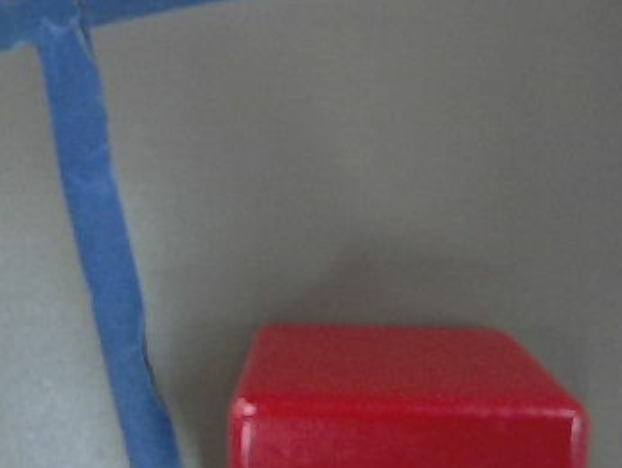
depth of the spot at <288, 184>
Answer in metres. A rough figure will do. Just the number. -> 0.16
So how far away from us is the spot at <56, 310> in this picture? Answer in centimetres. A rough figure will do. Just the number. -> 16
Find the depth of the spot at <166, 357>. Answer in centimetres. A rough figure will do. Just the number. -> 16
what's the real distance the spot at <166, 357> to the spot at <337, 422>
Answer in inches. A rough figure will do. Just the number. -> 2
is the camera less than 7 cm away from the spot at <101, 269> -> No
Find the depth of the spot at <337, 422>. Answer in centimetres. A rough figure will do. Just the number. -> 11
